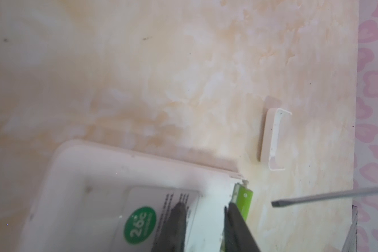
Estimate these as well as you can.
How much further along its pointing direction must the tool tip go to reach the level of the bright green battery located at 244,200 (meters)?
0.033 meters.

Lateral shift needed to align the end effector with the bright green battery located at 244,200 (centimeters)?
Right: 3.1 centimeters.

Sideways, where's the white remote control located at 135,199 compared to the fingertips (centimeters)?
Left: 2.9 centimeters.

